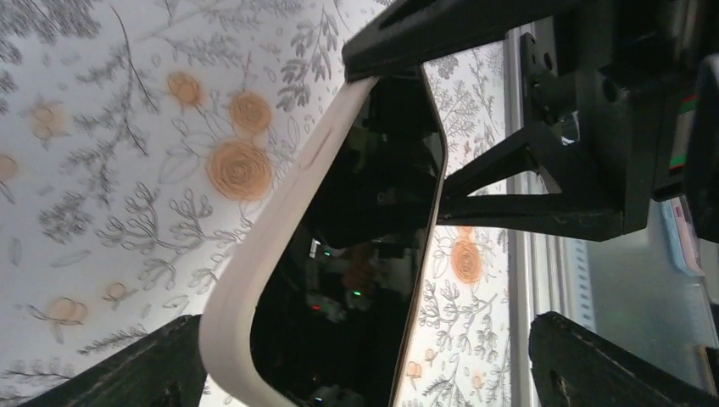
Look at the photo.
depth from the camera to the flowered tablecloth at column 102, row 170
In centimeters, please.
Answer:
~17.7 cm
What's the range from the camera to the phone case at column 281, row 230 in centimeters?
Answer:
~7.8 cm
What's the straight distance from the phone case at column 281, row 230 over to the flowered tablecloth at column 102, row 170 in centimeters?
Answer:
~14.9 cm
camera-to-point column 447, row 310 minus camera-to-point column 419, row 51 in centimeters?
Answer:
~18.2 cm
